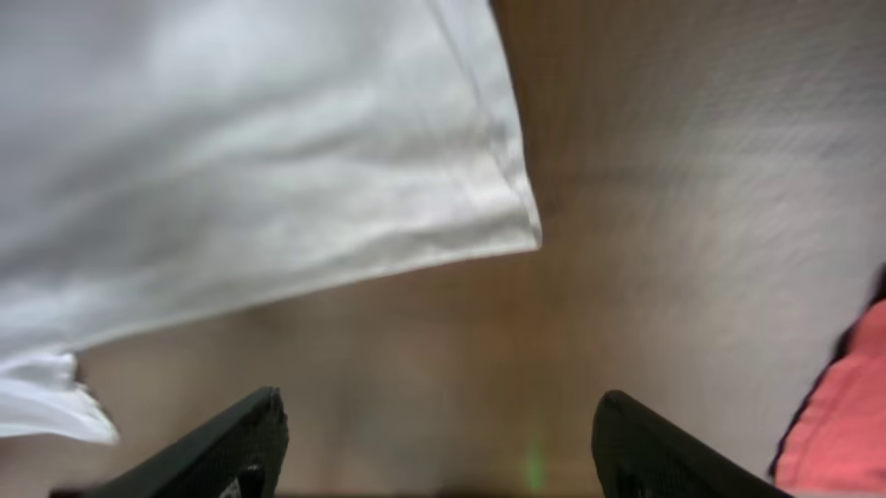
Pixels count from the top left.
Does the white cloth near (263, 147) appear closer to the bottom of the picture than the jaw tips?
No.
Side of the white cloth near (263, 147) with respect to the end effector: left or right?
Going by the photo, left.
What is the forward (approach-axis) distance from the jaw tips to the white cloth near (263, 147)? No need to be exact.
Roughly 4 inches ahead of the tips.
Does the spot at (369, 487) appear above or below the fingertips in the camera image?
In the camera image, the spot at (369, 487) is below the fingertips.
